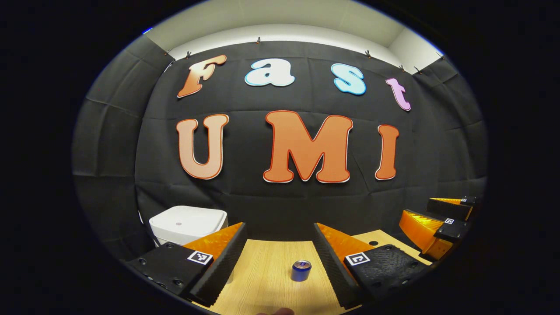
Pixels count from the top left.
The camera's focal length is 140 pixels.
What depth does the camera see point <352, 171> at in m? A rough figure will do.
0.60

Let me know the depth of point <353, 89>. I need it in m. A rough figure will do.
0.58

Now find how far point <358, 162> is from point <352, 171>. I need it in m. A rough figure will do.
0.06

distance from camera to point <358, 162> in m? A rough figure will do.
0.59

